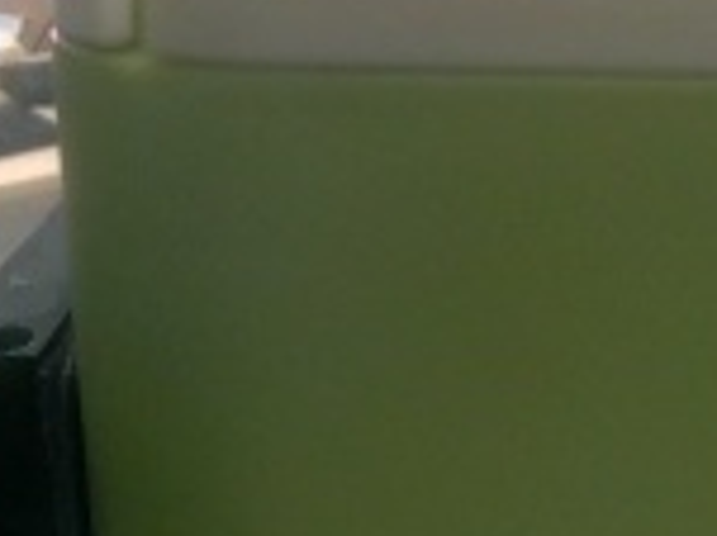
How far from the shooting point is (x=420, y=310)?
0.059 m

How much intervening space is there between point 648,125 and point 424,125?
12 mm

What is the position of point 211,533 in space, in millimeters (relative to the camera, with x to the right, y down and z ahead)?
(-9, 16, 67)

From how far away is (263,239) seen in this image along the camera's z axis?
5.9cm

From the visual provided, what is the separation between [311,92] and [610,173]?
0.017 meters

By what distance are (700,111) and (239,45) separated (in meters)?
0.025

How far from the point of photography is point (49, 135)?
123.8cm

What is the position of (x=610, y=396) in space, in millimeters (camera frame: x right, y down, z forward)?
(15, 7, 60)

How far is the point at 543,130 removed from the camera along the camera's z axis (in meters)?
0.055

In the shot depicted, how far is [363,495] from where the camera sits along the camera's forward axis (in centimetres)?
6.3

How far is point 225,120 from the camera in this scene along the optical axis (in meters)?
0.056

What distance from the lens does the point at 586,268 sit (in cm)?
5.7

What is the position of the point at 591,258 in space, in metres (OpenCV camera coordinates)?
(0.013, -0.001, 0.057)

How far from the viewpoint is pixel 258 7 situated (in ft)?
0.176

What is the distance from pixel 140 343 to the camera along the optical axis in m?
0.065

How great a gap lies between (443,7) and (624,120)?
1.1cm
